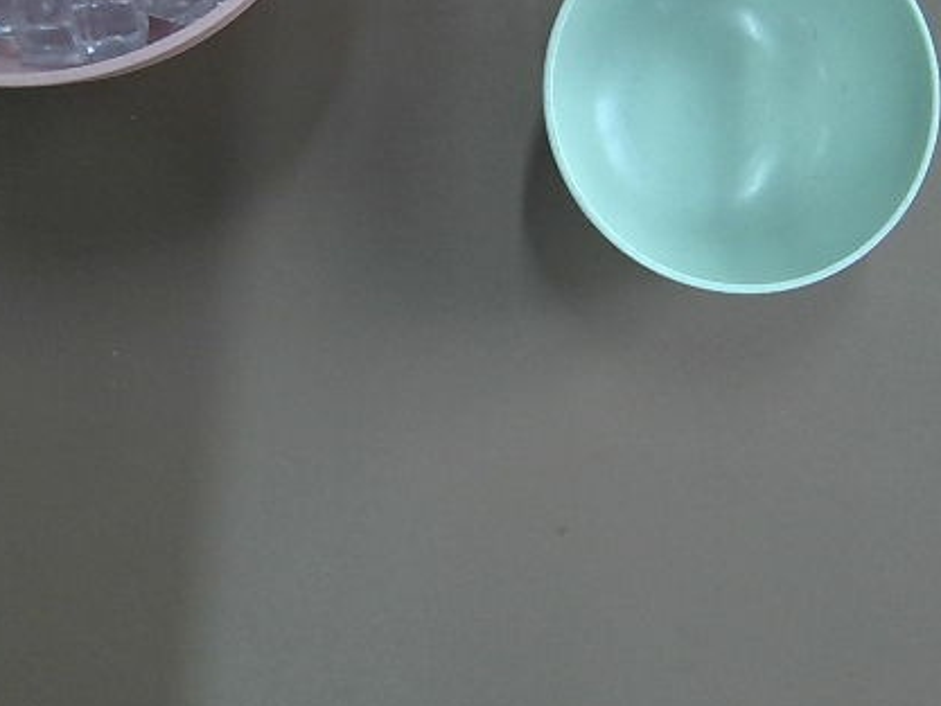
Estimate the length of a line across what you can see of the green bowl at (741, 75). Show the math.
True size ≈ 13.3 cm
Edge pixels: (544, 93), (939, 93)
Apparent size = 939 - 544 = 395 px
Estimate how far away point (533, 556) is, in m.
0.39
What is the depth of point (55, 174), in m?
0.39
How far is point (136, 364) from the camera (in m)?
0.38
